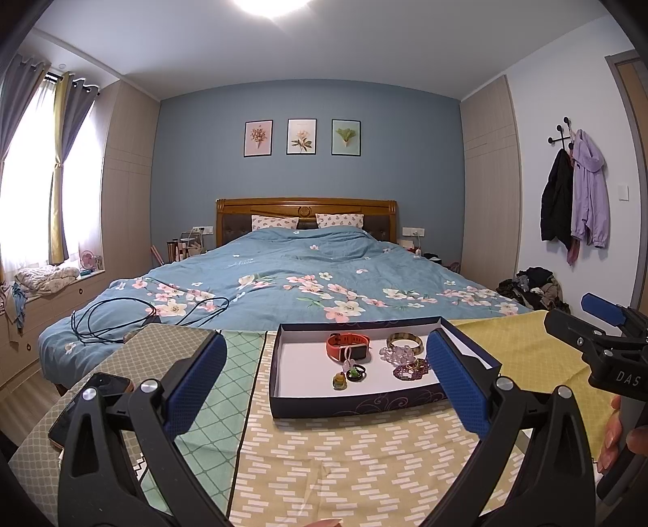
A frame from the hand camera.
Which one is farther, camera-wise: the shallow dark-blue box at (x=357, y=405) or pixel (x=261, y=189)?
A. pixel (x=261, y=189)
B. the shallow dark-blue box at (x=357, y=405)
A.

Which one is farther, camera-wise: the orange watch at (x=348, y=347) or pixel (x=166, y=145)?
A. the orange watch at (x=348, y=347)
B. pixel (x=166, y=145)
B.

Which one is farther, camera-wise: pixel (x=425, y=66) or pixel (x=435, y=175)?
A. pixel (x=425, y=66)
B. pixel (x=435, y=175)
B.

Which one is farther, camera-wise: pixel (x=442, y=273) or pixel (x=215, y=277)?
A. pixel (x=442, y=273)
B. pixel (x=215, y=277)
A.

